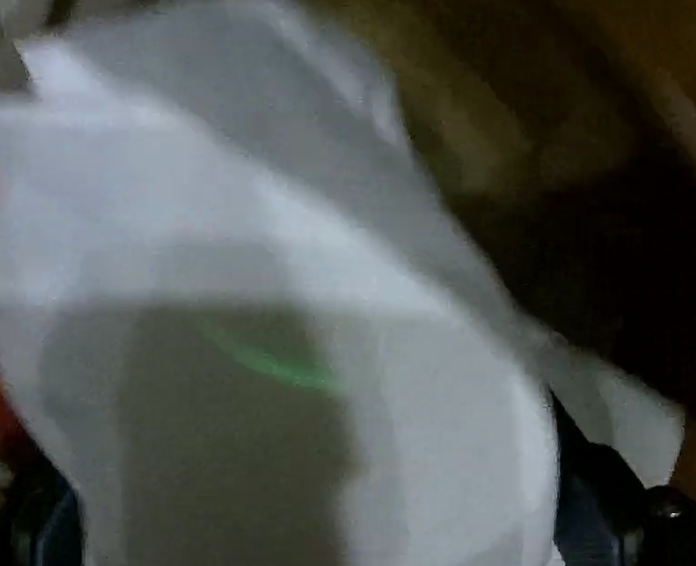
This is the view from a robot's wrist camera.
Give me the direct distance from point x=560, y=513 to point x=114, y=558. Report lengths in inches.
Roughly 2.9 inches.
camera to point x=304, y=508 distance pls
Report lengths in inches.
Roughly 3.1 inches.
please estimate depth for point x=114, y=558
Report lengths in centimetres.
I'd say 7.4 centimetres.
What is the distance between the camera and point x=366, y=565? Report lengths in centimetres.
Somewhere near 7.8 centimetres.
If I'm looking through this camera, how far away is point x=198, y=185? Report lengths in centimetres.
The camera is 8.0 centimetres from point x=198, y=185.
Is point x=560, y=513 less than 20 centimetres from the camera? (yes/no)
yes
